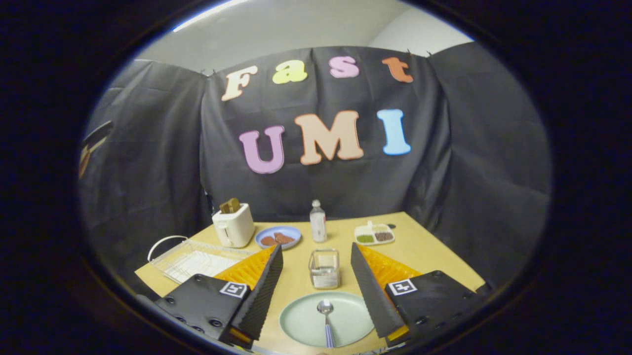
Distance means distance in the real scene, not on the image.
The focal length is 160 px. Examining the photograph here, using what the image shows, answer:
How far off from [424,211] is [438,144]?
50.0 cm

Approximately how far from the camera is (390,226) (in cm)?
66.4

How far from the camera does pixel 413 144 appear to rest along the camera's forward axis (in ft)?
2.694

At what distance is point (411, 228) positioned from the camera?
0.597m

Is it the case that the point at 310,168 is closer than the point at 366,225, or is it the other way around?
the point at 366,225

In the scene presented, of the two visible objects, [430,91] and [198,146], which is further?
[198,146]

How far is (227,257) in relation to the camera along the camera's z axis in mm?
505

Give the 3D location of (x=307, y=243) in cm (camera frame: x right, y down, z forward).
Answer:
(-4.4, 27.9, 62.1)

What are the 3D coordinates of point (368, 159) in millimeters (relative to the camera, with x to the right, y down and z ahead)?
(278, -160, 862)

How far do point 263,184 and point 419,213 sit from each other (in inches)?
39.63

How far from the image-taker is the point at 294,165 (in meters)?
0.905

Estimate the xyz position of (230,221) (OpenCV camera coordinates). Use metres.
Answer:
(-0.354, 0.172, 0.570)

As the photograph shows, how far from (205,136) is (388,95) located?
1.284 m

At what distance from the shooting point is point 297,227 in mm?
779

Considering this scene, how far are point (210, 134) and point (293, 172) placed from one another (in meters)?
0.715

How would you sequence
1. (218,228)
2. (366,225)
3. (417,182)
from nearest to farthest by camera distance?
(218,228)
(366,225)
(417,182)

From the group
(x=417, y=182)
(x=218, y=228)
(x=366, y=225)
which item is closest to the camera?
(x=218, y=228)

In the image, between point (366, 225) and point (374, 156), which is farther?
point (374, 156)

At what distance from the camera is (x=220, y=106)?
34.60 inches

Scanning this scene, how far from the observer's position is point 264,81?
842 millimetres

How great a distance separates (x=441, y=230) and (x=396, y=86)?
3.745 ft

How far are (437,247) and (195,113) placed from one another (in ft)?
5.585

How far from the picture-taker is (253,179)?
0.938 meters
